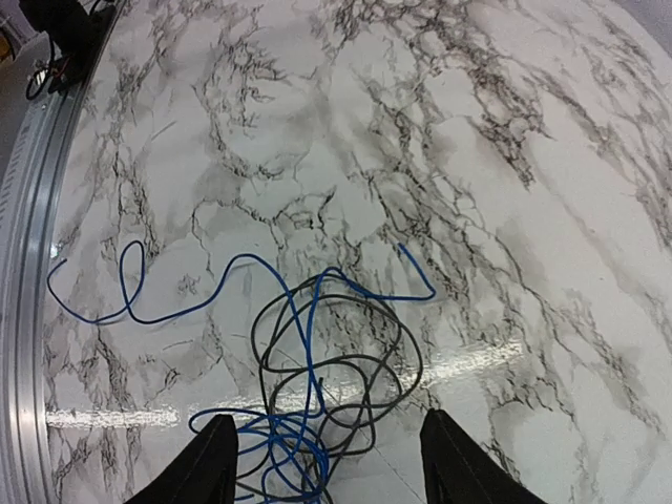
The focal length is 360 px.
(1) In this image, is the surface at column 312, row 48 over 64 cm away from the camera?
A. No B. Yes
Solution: A
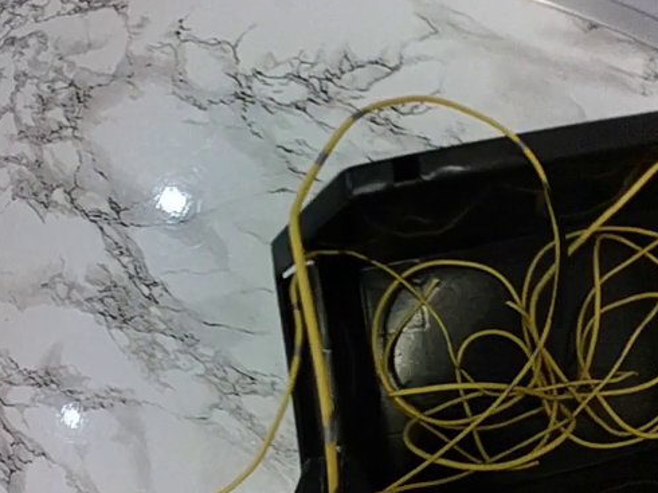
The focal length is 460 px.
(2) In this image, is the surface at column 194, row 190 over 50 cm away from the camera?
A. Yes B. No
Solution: B
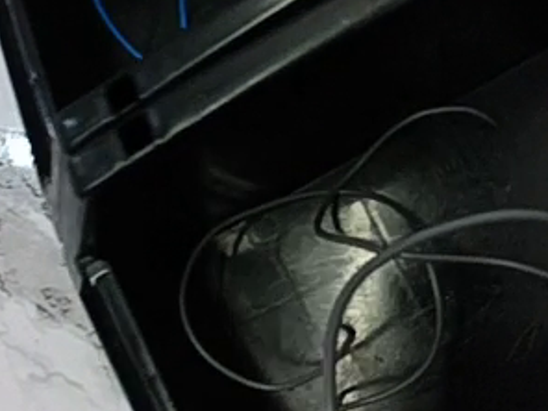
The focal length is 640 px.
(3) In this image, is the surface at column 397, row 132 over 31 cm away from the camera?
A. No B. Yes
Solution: A
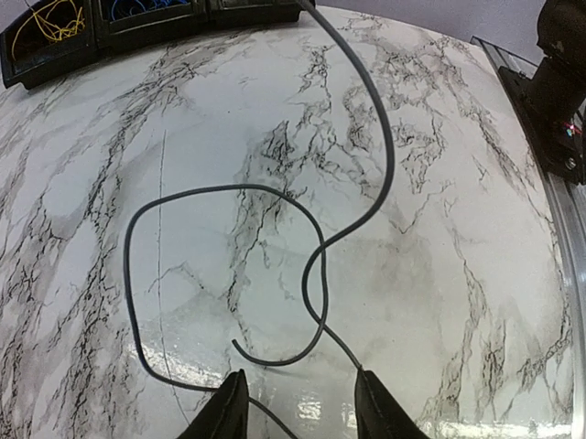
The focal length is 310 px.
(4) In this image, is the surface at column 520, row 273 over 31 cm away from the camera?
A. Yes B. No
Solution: B
